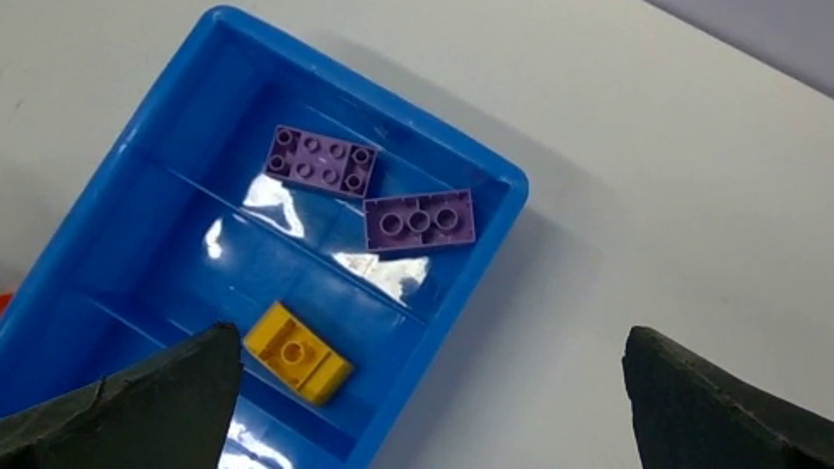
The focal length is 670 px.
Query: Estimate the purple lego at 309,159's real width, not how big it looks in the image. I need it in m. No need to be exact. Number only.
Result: 0.03
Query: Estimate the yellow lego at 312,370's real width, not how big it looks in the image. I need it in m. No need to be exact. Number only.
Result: 0.03
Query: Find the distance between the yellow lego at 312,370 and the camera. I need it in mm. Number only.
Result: 383
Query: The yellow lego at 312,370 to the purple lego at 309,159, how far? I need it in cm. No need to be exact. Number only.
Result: 13
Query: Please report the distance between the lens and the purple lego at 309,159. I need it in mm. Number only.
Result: 403
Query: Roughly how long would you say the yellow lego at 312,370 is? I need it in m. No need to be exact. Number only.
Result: 0.06
